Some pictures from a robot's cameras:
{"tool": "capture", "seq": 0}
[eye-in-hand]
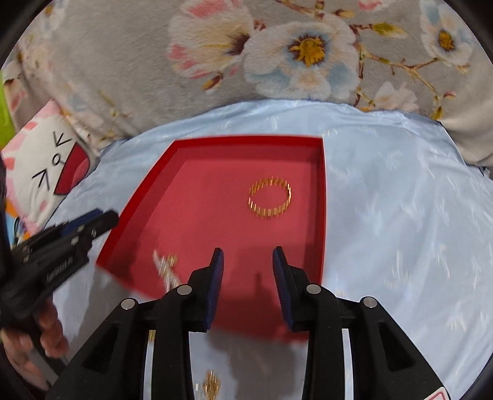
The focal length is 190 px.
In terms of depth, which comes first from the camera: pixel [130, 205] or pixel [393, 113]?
Comparing pixel [130, 205] with pixel [393, 113], the nearer to the camera is pixel [130, 205].
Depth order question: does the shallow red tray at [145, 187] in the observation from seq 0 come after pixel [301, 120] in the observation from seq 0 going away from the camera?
no
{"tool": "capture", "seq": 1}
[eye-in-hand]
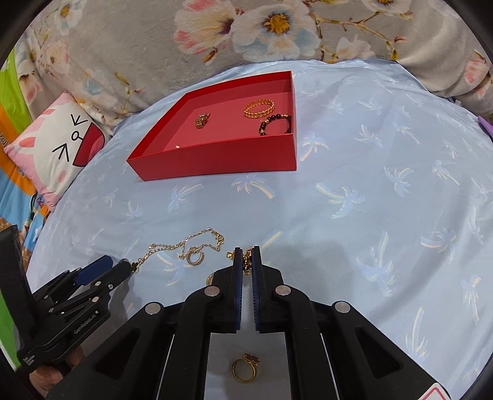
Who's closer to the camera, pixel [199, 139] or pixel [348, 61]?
When pixel [199, 139] and pixel [348, 61] are compared by distance to the camera, the closer is pixel [199, 139].
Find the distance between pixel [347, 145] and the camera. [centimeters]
The camera sees pixel [347, 145] at a depth of 21 cm.
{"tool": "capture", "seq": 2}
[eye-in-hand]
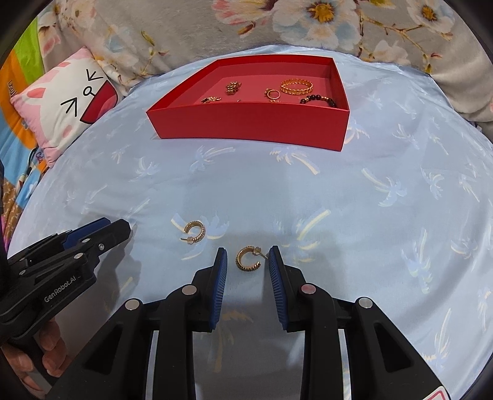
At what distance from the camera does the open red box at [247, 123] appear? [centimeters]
The open red box at [247, 123] sits 19 cm from the camera.
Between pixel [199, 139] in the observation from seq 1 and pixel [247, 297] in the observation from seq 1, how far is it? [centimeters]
In the real scene, pixel [247, 297] in the observation from seq 1 and pixel [199, 139] in the observation from seq 1 are separated by 27 cm, point to point.
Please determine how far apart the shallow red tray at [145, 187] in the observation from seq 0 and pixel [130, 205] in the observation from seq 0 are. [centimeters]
The segment joining the shallow red tray at [145, 187] in the observation from seq 0 and pixel [130, 205] in the observation from seq 0 has a length of 4 cm.
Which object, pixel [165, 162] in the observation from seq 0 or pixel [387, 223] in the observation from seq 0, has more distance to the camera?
Between pixel [165, 162] in the observation from seq 0 and pixel [387, 223] in the observation from seq 0, the more distant from the lens is pixel [165, 162] in the observation from seq 0.
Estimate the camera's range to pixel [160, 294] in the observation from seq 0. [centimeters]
Pixel [160, 294] in the observation from seq 0 is at a depth of 19 cm.
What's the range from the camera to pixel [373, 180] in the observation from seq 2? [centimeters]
Pixel [373, 180] in the observation from seq 2 has a depth from the camera of 15 cm.
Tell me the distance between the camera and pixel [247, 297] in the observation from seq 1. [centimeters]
The scene depth at pixel [247, 297] in the observation from seq 1 is 14 cm.
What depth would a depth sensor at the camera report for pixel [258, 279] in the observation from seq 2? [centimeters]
Pixel [258, 279] in the observation from seq 2 sits 12 cm from the camera.
